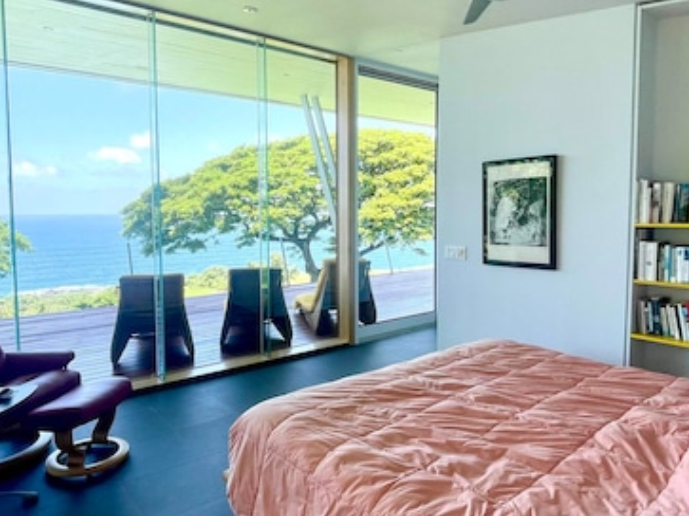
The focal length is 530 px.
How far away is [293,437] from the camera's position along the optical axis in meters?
1.96

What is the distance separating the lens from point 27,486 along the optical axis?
2.84 meters

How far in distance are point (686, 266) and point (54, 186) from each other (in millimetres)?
4513

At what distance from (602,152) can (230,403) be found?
10.7 feet

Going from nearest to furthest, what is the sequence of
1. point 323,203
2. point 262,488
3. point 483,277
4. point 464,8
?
1. point 262,488
2. point 464,8
3. point 483,277
4. point 323,203

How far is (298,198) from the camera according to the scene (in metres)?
5.38

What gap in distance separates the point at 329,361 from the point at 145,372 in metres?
1.67

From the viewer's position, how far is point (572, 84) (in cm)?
384

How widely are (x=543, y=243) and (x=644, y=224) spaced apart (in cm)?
70

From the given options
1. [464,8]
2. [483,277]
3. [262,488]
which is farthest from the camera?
[483,277]

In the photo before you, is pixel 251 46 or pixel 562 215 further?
pixel 251 46

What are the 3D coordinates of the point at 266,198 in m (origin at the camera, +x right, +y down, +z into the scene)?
(-0.75, -0.58, 5.05)

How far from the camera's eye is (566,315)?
4.01 metres

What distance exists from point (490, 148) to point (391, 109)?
7.86 ft

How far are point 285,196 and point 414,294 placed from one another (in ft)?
7.68

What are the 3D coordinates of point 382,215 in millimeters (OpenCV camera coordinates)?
(440, -506, 6174)

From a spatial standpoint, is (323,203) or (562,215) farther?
(323,203)

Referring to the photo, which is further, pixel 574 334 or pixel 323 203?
pixel 323 203

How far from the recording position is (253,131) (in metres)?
4.96

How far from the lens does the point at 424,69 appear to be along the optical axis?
588cm

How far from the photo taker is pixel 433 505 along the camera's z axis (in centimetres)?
155

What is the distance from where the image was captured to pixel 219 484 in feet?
9.39

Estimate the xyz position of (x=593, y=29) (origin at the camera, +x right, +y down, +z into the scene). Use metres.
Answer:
(1.76, -1.62, 3.70)
